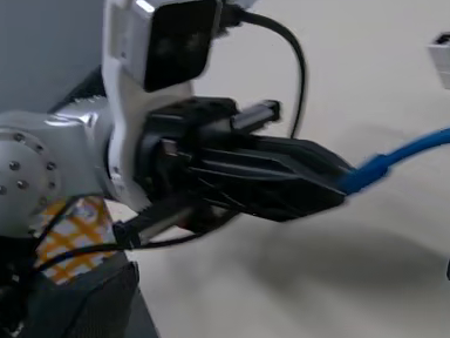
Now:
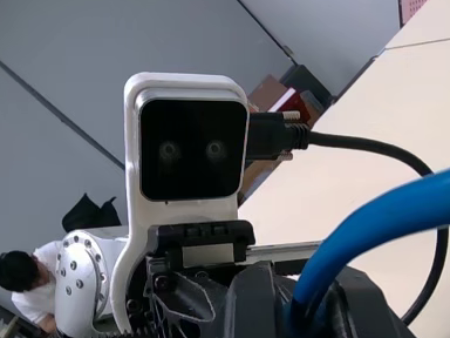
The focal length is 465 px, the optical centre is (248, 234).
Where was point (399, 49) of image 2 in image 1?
out of view
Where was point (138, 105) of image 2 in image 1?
moved
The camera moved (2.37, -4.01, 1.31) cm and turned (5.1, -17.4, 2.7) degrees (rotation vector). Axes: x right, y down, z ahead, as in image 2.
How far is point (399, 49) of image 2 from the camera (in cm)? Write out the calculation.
In image 1: out of view, so can't triangulate
Estimated depth ≈ 61.6 cm
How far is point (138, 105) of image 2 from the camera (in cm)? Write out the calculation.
In image 1: it moved, so can't triangulate
Estimated depth ≈ 15.6 cm
